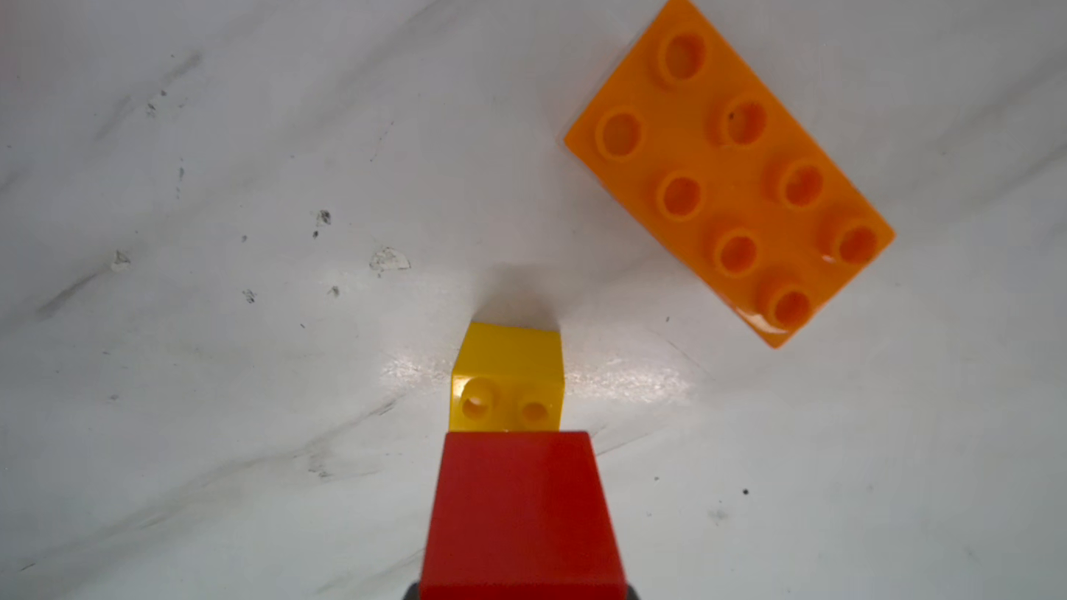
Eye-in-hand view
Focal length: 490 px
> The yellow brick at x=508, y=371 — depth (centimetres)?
13.6 centimetres
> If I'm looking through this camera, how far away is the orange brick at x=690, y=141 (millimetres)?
96 millimetres
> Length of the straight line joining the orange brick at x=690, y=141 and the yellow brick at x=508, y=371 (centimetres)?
7.0 centimetres
